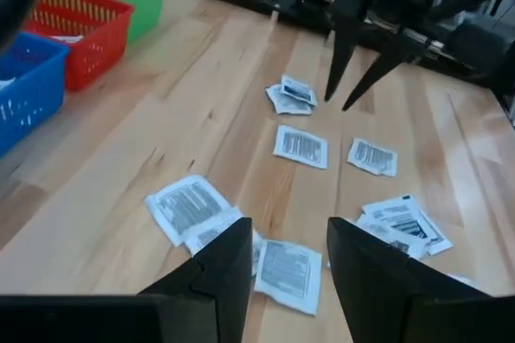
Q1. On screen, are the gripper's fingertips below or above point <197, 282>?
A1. The gripper's fingertips appear above point <197, 282> in the camera image.

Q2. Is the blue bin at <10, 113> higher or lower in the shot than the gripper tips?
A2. In the shot, the blue bin at <10, 113> appears higher than the gripper tips.

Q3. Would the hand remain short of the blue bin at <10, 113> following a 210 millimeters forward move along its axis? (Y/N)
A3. N.

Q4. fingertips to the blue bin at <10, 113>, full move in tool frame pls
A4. Move 7.8 inches to the left, 0.8 inches up and 5.4 inches forward.

